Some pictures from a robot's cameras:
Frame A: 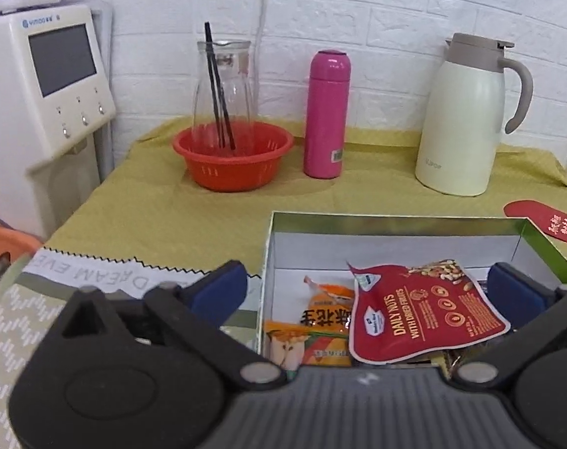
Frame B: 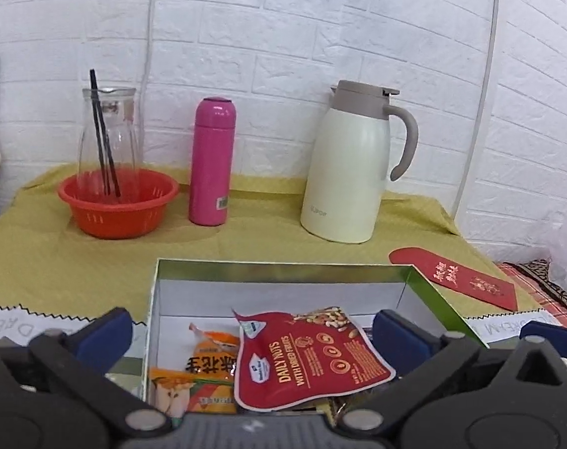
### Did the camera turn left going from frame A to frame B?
no

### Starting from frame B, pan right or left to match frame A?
left

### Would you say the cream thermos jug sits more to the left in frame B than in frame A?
yes

